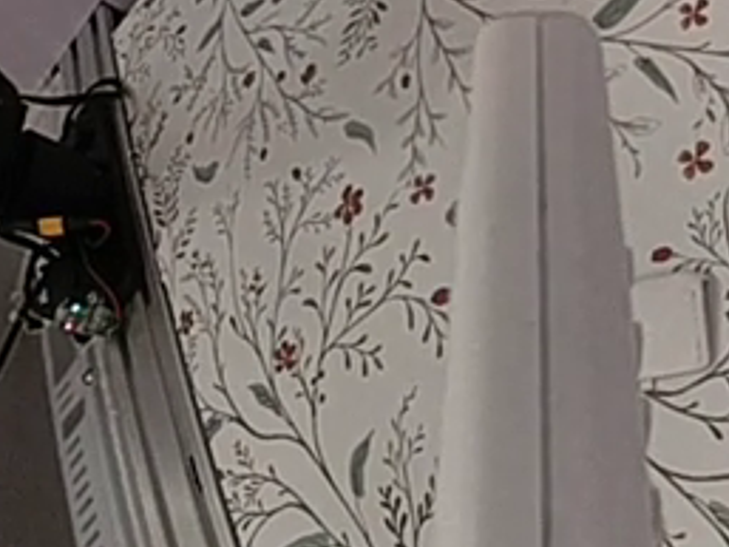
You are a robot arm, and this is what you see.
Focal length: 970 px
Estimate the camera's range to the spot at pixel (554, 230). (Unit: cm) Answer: 8.5 cm
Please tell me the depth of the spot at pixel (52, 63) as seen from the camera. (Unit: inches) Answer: 31.6 in
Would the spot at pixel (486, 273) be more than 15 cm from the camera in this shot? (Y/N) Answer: N
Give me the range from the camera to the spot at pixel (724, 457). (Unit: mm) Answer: 286 mm
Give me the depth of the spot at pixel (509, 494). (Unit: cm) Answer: 6.7 cm
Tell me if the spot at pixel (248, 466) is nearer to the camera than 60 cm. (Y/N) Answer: Y
